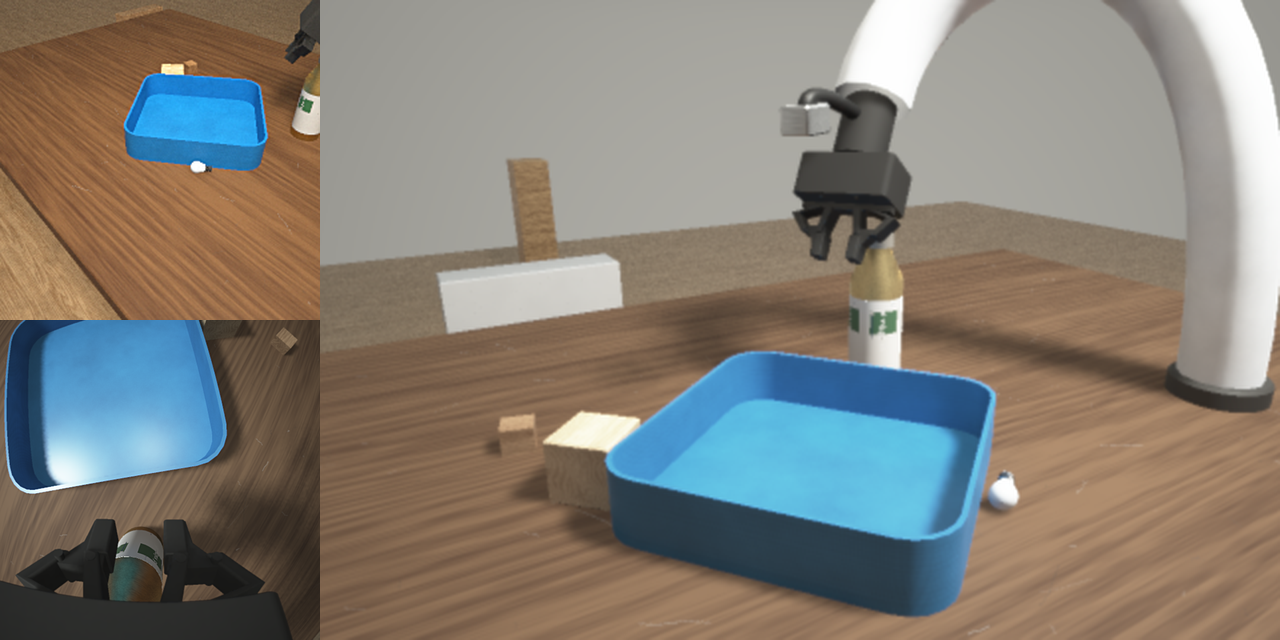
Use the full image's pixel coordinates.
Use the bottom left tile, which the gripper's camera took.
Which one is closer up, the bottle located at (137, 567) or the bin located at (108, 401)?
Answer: bottle
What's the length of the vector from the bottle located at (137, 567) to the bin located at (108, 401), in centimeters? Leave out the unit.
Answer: 18.7
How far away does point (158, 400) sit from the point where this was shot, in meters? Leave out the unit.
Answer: 0.234
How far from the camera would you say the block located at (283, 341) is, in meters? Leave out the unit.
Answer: 0.208
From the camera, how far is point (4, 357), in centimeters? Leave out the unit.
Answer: 23.9
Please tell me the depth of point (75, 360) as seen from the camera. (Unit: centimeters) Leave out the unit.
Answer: 23.4
